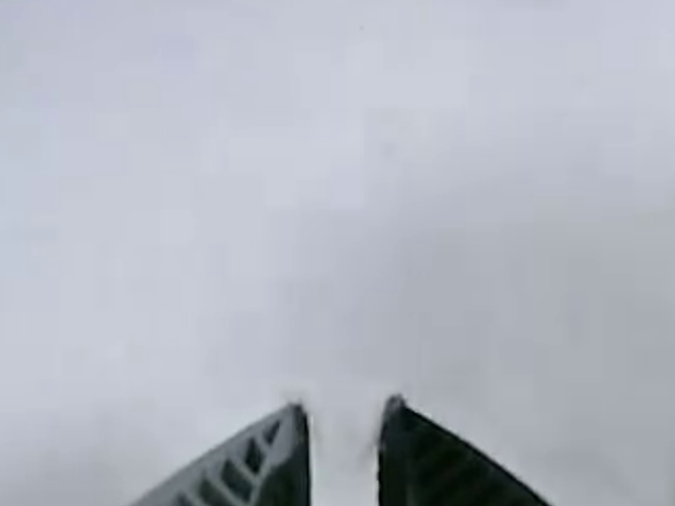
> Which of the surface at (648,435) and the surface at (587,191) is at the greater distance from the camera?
The surface at (587,191).
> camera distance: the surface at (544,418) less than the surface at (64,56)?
Yes.
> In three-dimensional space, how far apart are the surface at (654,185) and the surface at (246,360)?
11.3 cm.
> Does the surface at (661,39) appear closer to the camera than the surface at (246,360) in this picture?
No.
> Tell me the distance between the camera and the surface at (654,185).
24.3 cm.
